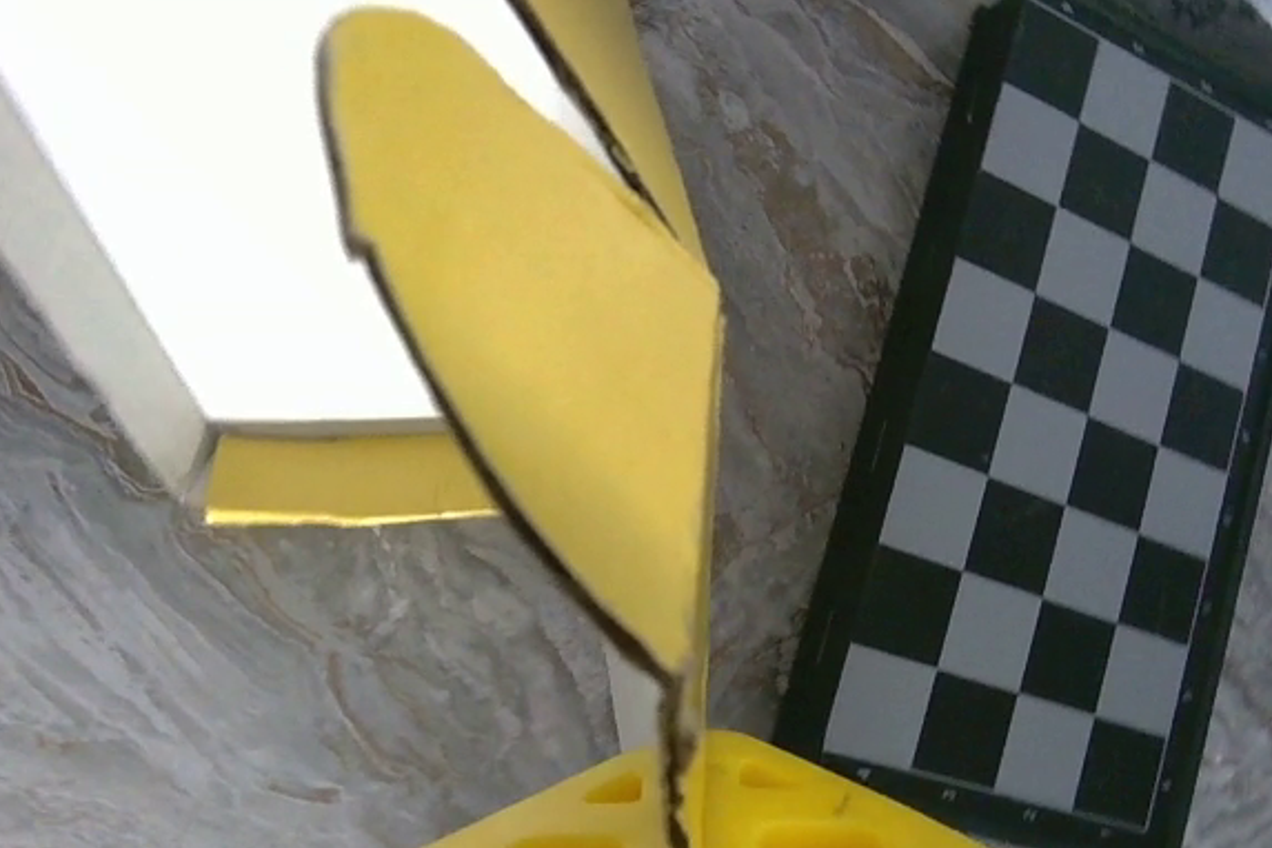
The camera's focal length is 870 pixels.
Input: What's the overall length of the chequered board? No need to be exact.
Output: Probably 13 inches.
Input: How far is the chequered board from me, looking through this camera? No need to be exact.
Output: It's about 14 inches away.
